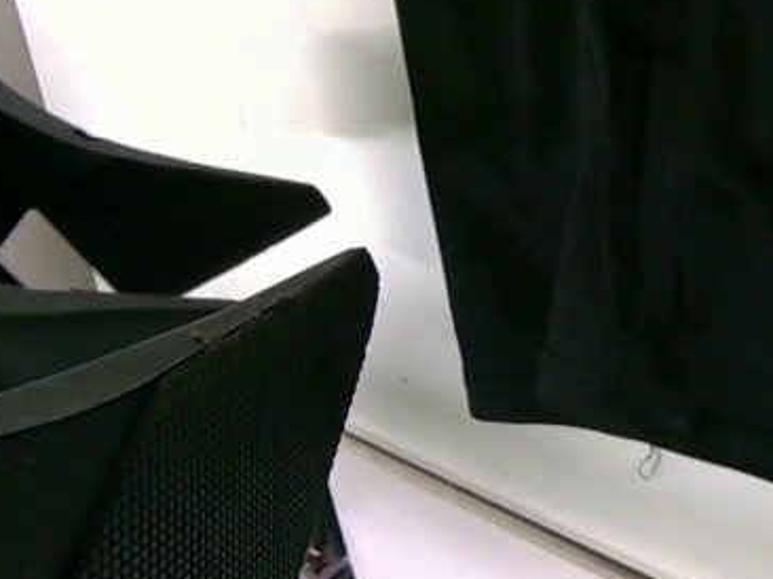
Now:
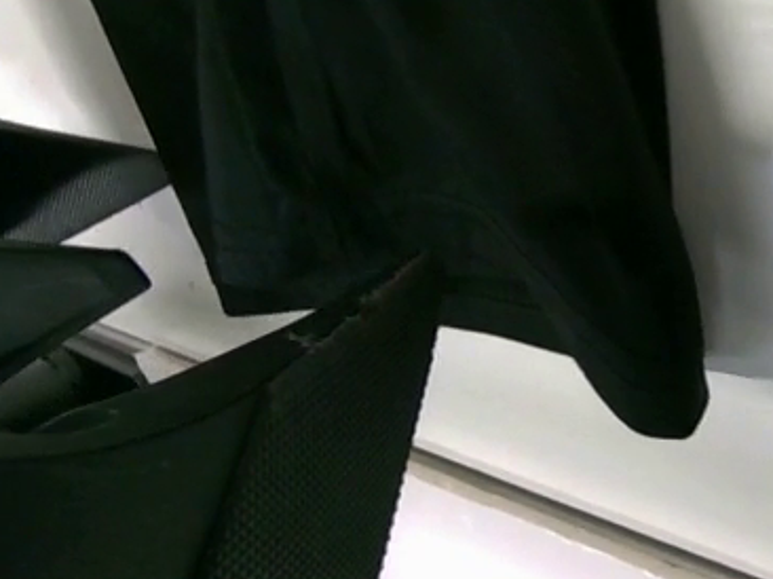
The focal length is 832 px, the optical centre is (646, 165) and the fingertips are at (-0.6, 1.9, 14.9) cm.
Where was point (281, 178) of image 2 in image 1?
[623, 328]
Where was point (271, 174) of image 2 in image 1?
[618, 324]
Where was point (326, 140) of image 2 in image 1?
[663, 302]
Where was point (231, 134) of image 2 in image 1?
[588, 285]
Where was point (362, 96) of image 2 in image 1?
[703, 271]
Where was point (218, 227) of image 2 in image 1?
[548, 355]
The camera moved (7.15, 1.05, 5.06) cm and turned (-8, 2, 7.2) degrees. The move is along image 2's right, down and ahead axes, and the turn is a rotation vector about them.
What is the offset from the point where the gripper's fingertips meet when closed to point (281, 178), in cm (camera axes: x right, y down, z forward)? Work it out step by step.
Match in image 1: (623, 328)
Lens distortion: small
Corrected for the turn = (623, 328) rotated by (8, -2, -7.2) degrees = (608, 214)
Parallax in x = 608 - 281 = 327 px
Pixels from centre = 608 - 646 = -38 px
Depth = (focal length · move right - pixels from centre · move ahead) / parallax = (832 · 7.15 - (-38) · 5.06) / 327 = (5948.8 - (-192.28)) / 327 = 6141.08 / 327 = 18.8 cm
Right of the camera = (x - centre x) · depth / focal length = (281 - 646) · 18.8 / 832 = -8.2 cm
Down from the camera = (y - centre y) · depth / focal length = (178 - 165) · 18.8 / 832 = 0.3 cm
Offset = (right, down, depth) - fingertips = (-8.2, 0.3, 18.8) - (-0.6, 1.9, 14.9) = (-7.6, -1.6, 3.9) cm
Between the fingers? no
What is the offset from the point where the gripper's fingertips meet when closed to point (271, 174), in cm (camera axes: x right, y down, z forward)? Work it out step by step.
Match in image 1: (618, 324)
Lens distortion: small
Corrected for the turn = (618, 324) rotated by (8, -2, -7.2) degrees = (602, 210)
Parallax in x = 602 - 271 = 331 px
Pixels from centre = 602 - 646 = -44 px
Depth = (focal length · move right - pixels from centre · move ahead) / parallax = (832 · 7.15 - (-44) · 5.06) / 331 = (5948.8 - (-222.64)) / 331 = 6171.44 / 331 = 18.6 cm
Right of the camera = (x - centre x) · depth / focal length = (271 - 646) · 18.6 / 832 = -8.4 cm
Down from the camera = (y - centre y) · depth / focal length = (174 - 165) · 18.6 / 832 = 0.2 cm
Offset = (right, down, depth) - fingertips = (-8.4, 0.2, 18.6) - (-0.6, 1.9, 14.9) = (-7.8, -1.7, 3.7) cm
Between the fingers? no
